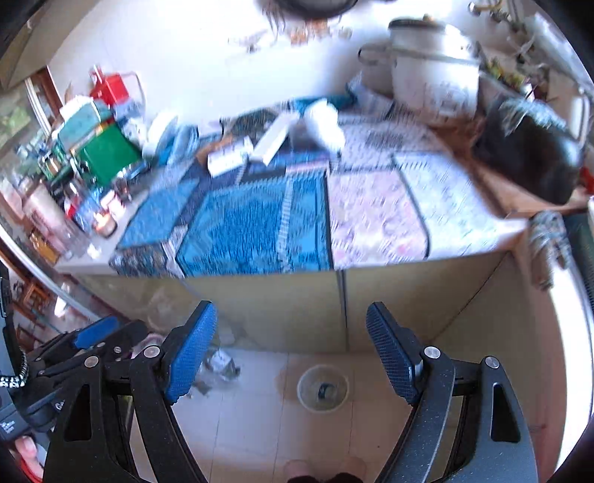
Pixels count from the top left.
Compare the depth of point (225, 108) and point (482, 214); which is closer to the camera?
Point (482, 214).
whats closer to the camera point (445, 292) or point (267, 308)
Point (445, 292).
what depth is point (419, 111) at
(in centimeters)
43.2 cm.
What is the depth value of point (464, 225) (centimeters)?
26.3 cm.
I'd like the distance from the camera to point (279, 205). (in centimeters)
37.4 cm.
